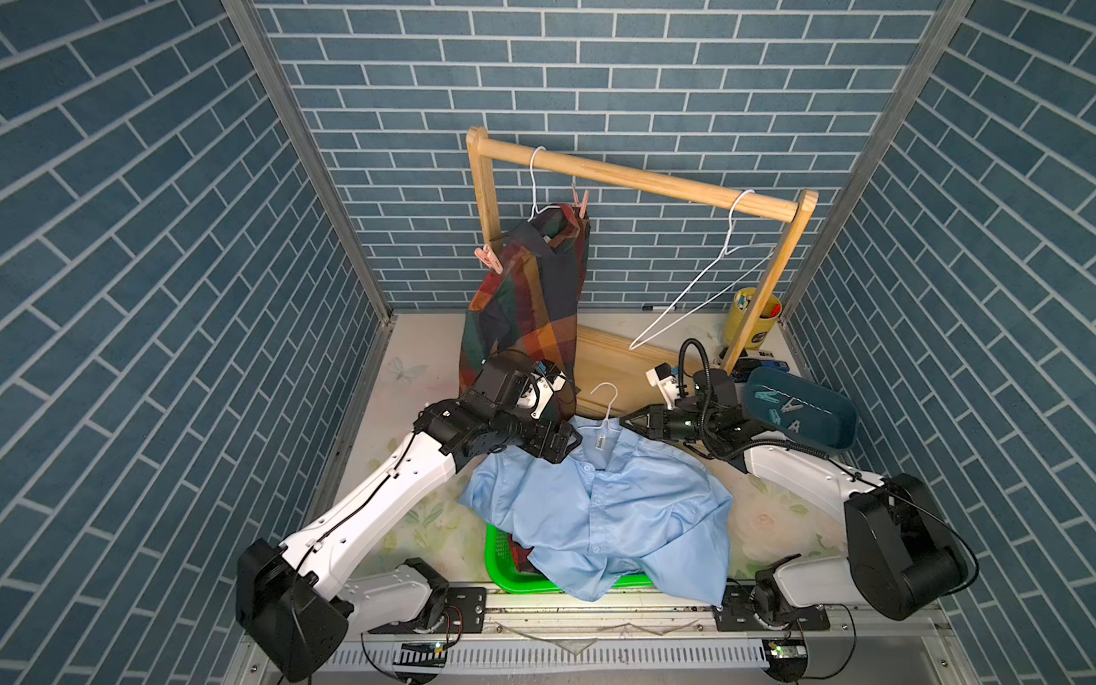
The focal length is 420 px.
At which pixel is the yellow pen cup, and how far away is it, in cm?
(744, 301), 108.3 cm
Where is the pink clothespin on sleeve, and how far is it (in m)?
(487, 257), 0.664 m
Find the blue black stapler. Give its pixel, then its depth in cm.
(740, 373), 106.7 cm
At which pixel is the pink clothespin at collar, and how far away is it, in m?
(583, 204), 0.880 m
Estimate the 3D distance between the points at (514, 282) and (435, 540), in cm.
53.3
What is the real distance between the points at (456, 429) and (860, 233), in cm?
98.9
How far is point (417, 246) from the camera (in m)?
1.104
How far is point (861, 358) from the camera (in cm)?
95.5
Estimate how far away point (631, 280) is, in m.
1.189
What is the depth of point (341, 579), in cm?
41.9
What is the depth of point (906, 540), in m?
0.465
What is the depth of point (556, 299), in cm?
83.8
